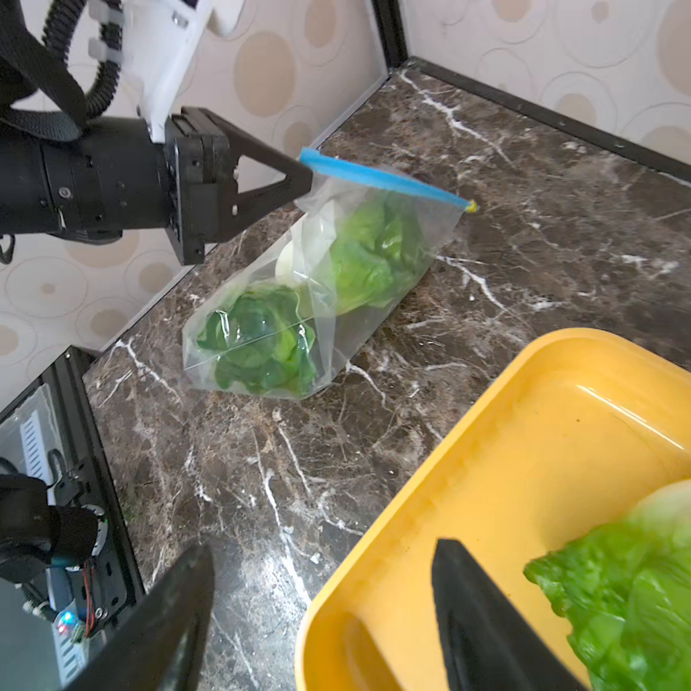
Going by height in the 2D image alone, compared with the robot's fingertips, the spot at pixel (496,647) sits lower.
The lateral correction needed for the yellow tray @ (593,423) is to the right.
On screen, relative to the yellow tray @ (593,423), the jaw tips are lower.
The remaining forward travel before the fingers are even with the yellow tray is 0.212 m.
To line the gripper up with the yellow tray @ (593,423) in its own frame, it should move 0.235 m right and 0.121 m down.
